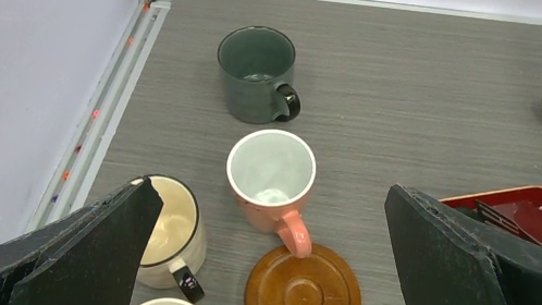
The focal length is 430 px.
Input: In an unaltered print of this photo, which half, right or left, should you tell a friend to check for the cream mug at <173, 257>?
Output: Left.
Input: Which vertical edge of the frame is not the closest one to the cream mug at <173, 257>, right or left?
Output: Right.
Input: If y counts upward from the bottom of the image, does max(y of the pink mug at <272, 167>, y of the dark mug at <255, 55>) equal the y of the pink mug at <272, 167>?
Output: No.
